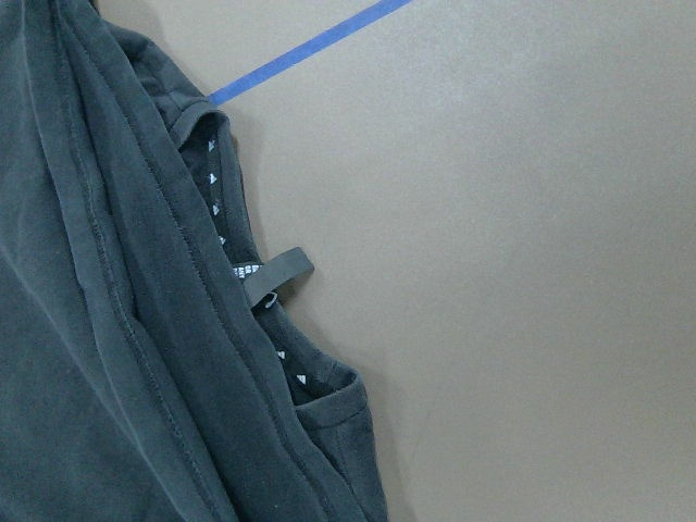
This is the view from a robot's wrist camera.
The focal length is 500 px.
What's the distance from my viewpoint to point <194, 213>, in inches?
12 inches.
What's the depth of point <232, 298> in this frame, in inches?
11 inches.
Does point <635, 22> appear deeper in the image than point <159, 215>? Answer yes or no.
No.
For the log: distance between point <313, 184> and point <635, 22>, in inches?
8 inches.
